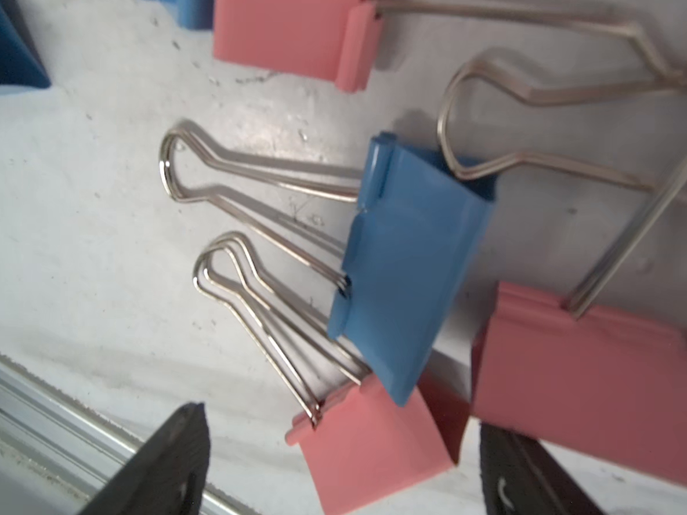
Tearing strips off a print of this image starting at its bottom, which of the pink clip located at x=379, y=457 or the small blue clip located at x=408, y=264 is torn away first?
The pink clip.
Turn the image upside down: which of the pink clip located at x=379, y=457 or the small blue clip located at x=408, y=264 would now appear higher?
The pink clip.
